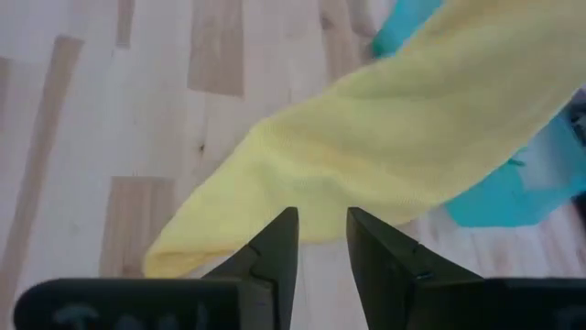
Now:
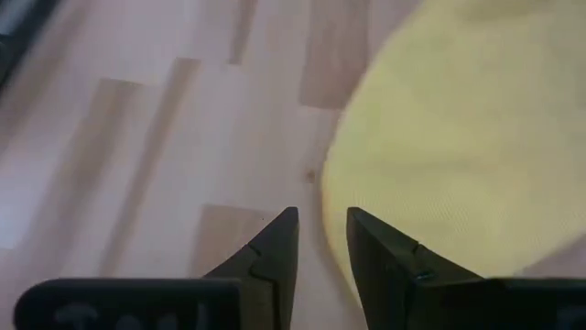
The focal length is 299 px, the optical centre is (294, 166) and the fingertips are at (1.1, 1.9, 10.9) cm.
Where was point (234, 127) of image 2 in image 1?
[130, 108]
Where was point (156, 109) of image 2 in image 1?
[45, 88]
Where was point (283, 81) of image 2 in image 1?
[171, 66]
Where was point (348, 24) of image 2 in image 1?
[226, 18]
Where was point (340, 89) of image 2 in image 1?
[222, 76]
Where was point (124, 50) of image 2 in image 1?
out of view
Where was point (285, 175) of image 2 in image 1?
[181, 149]
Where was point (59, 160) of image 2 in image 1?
out of view
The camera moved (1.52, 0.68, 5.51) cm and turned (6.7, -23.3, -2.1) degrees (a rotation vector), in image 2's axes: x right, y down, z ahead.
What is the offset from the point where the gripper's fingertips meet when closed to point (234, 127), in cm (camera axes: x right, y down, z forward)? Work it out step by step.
Match in image 1: (130, 108)
Lens distortion: small
With the camera's turn undone = (130, 108) rotated by (-6.7, 23.3, 2.1) degrees = (268, 146)
Parallax in x = 268 - 234 = 34 px
Pixels from centre = 268 - 294 = -26 px
Depth = (focal length * move right - pixels from centre * move ahead) / parallax = (299 * 1.52 - (-26) * 5.51) / 34 = (454.48 - (-143.26)) / 34 = 597.74 / 34 = 17.6 cm
Right of the camera = (x - centre x) * depth / focal length = (234 - 294) * 17.6 / 299 = -3.5 cm
Down from the camera = (y - centre y) * depth / focal length = (127 - 166) * 17.6 / 299 = -2.3 cm
From the fingertips = (right, down, depth) - fingertips = (-3.5, -2.3, 17.6) - (1.1, 1.9, 10.9) = (-4.6, -4.2, 6.7) cm
Would closing now pinch that exact spot? no
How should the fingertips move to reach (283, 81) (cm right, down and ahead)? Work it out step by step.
Match in image 1: (171, 66)
Lens distortion: small
With the camera's turn undone = (171, 66) rotated by (-6.7, 23.3, 2.1) degrees = (303, 108)
Parallax in y = 108 - 81 = 27 px
Pixels from centre = 108 - 166 = -58 px
Depth = (focal length * move down - pixels from centre * move ahead) / parallax = (299 * 0.68 - (-58) * 5.51) / 27 = (203.32 - (-319.58)) / 27 = 522.9 / 27 = 19.4 cm
Right of the camera = (x - centre x) * depth / focal length = (283 - 294) * 19.4 / 299 = -0.7 cm
Down from the camera = (y - centre y) * depth / focal length = (81 - 166) * 19.4 / 299 = -5.5 cm
From the fingertips = (right, down, depth) - fingertips = (-0.7, -5.5, 19.4) - (1.1, 1.9, 10.9) = (-1.8, -7.4, 8.5) cm
Would closing now pinch that exact spot? no
